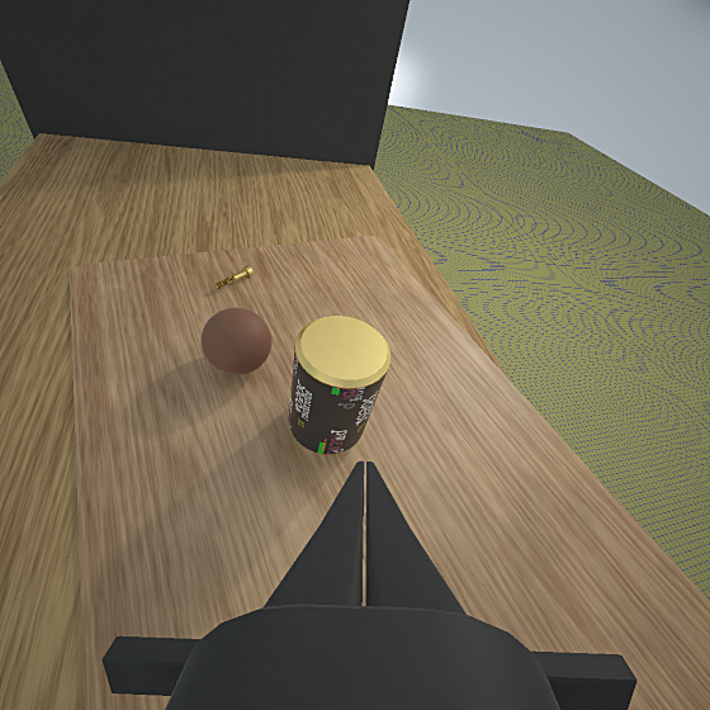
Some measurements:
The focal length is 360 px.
Query: Which way should I jog the tool to line it up with the ball, left or right?
Result: left
Query: Measure the gap from the fingertips to the bolt.
Result: ~14.2 in
Query: Find the gripper displacement, left-right and up-down in the camera view, that aligns it with the can.
Result: left: 0.8 in / up: 0.3 in
Query: If the end effector wanted to touch point column 9, row 490, how should it shift along each of its own axes?
Result: left: 10.4 in / down: 3.0 in / forward: 2.8 in
Query: You're trying to reach point column 203, row 512. Move left or right?
Result: left
Query: relative position of point column 93, row 533 wrt fingertips in gripper coords
Result: left: 7.6 in / down: 3.9 in / forward: 2.2 in
Query: Looking at this photo, what's the depth of the can?
Result: ~9.8 in
Query: How much do I need to move up or down, in my own frame, to center the gripper on the ball?
Result: up: 0.6 in
